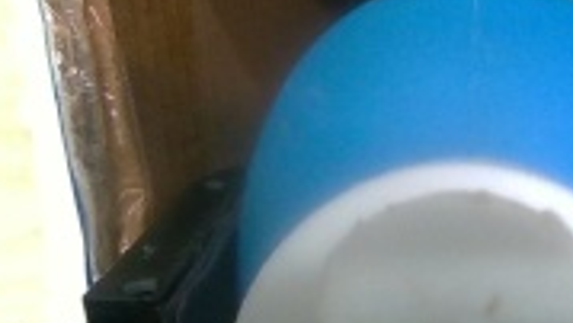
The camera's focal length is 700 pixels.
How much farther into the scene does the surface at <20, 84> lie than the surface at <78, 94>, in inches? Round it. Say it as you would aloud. Eight inches.
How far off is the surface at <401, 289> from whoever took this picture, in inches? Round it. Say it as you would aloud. Two inches.
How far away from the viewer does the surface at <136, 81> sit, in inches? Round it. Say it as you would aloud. Four inches.
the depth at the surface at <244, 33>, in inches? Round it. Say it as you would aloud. Five inches.
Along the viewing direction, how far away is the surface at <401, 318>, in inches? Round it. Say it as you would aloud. Two inches.
